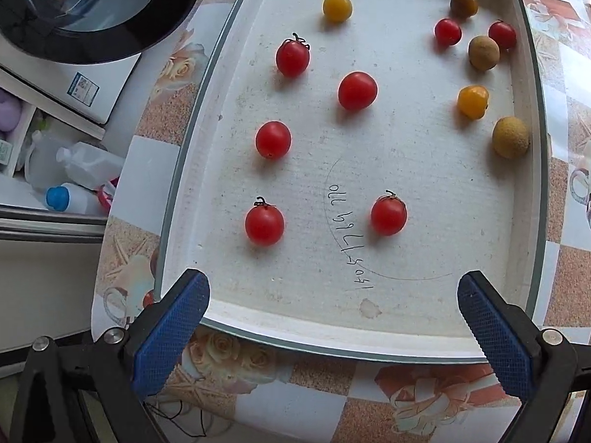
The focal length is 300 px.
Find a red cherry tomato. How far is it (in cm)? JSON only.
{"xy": [358, 90], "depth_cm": 16.9}
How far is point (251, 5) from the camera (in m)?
0.19
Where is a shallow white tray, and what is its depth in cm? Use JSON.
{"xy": [330, 291], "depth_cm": 16.7}
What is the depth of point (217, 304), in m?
0.16
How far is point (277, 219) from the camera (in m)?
0.16
